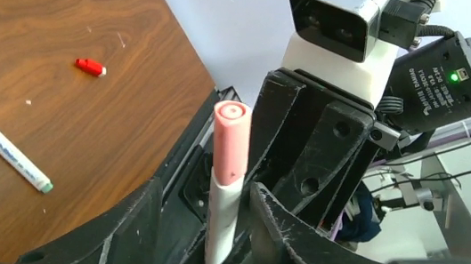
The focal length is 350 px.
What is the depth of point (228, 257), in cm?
17.1
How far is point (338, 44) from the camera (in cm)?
18.3
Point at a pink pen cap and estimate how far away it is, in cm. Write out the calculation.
Position in the image: (231, 131)
Opposite edges: (214, 142), (249, 143)
Size in pixels = sqrt((249 - 214)^2 + (143 - 142)^2) = 35 px
Real size: about 1.2 cm
Distance from the camera = focal length * real size / size in pixels = 350 * 1.2 / 35 = 12.0 cm
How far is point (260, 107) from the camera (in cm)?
19.5
